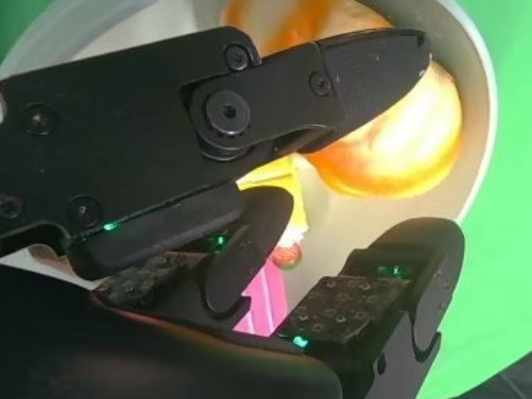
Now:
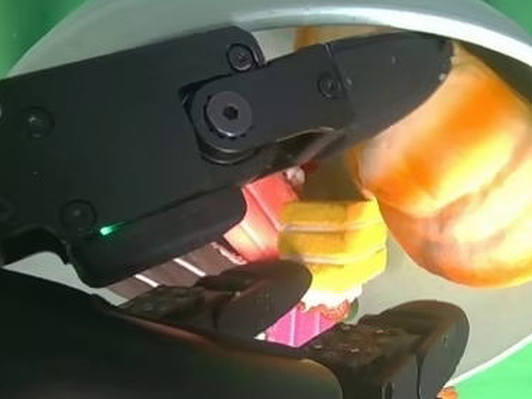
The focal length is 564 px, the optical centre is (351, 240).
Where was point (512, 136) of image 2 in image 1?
hidden
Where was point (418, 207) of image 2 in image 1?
hidden
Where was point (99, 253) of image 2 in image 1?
on the gripper
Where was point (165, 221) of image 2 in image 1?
on the gripper
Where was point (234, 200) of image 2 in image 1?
on the gripper
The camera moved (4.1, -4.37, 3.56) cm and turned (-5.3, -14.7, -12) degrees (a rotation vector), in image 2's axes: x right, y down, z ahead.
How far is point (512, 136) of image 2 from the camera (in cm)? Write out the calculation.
Same point in image 1: hidden, so can't triangulate
Depth ~ 13.0 cm
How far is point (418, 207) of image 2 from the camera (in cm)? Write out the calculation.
Same point in image 1: hidden, so can't triangulate
Depth ~ 13.9 cm
